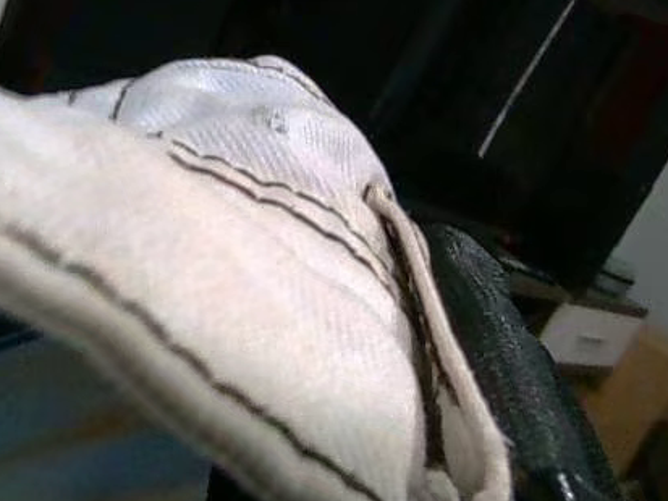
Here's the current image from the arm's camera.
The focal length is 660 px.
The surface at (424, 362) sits 6.4 cm from the camera.
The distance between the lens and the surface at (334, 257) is 6.6 cm.
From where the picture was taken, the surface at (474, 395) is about 6.3 cm away.
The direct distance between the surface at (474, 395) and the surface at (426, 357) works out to 0.6 cm.
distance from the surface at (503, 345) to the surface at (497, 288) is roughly 1.1 cm
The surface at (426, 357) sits 6.4 cm from the camera.
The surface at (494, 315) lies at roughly 7.2 cm from the camera.
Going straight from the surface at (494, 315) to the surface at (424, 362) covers 1.3 cm.
